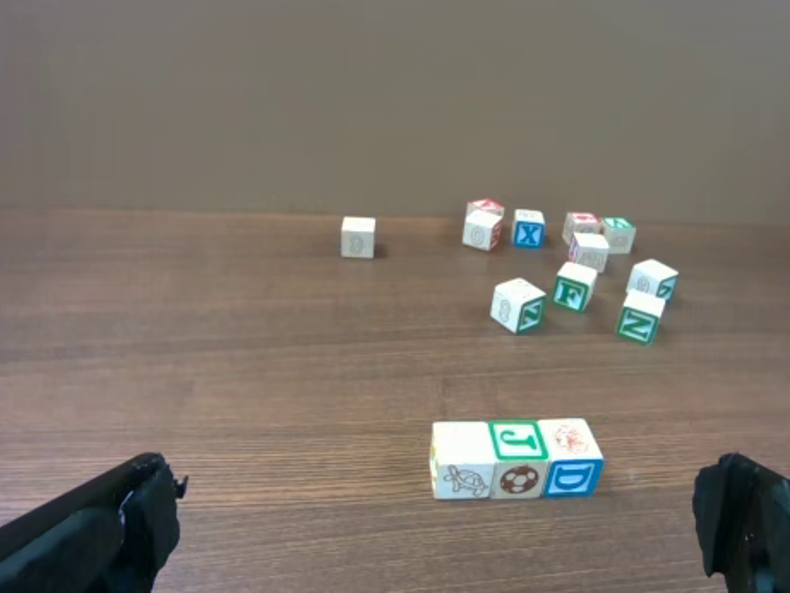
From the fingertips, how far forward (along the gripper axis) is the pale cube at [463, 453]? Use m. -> 0.157
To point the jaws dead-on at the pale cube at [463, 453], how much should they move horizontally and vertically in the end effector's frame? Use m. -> right 0.009, down 0.139
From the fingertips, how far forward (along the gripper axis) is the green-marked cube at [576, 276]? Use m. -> 0.367
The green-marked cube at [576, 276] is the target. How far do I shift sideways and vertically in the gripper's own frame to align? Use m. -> right 0.111, down 0.133
